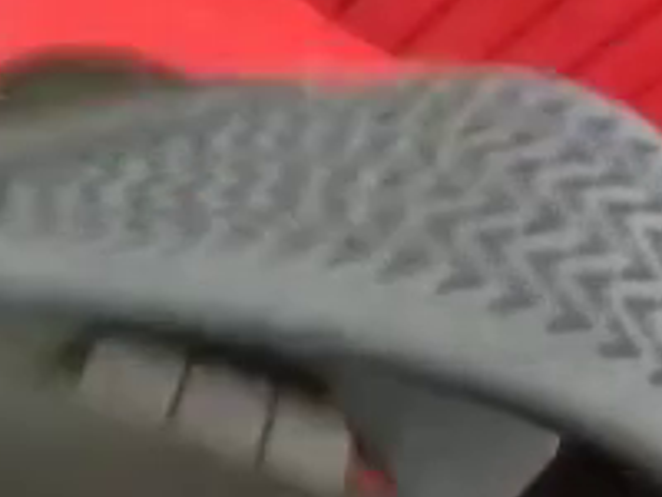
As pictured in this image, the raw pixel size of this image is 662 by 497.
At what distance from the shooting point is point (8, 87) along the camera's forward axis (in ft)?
1.165

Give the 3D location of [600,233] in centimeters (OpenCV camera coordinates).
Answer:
(1.8, -0.1, 7.1)

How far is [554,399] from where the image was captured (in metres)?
0.062

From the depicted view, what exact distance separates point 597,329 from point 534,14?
0.400 meters

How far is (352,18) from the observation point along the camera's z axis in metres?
0.469

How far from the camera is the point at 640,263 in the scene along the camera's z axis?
2.78 inches

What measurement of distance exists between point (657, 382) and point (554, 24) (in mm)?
402

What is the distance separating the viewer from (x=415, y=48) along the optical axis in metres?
0.475

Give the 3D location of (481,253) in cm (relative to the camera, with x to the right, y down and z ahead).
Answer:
(0.9, 0.0, 6.7)

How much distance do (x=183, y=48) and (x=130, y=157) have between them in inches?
14.41

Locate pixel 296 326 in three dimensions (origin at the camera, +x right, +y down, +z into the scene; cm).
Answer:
(-0.2, 0.4, 6.1)

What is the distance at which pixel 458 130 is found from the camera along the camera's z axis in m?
0.074

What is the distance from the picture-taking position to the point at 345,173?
0.071 metres

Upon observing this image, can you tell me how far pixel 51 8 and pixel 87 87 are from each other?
53mm

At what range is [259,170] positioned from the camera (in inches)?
2.80

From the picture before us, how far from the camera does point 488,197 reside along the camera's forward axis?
7.0cm
